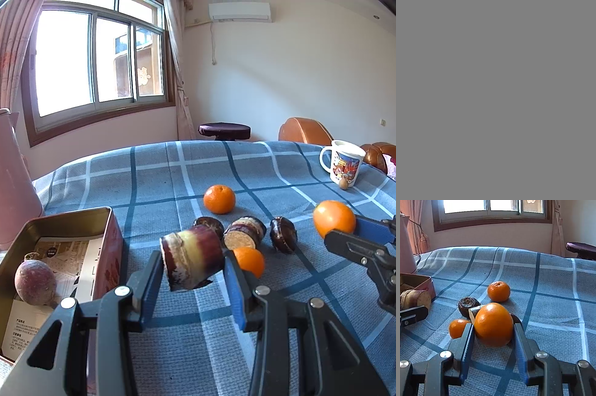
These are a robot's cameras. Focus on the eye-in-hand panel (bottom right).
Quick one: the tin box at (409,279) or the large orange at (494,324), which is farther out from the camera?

The tin box lies farther out.

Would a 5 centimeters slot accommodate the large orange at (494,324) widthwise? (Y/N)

Y.

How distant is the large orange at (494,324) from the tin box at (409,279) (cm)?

Around 34.1 centimeters.

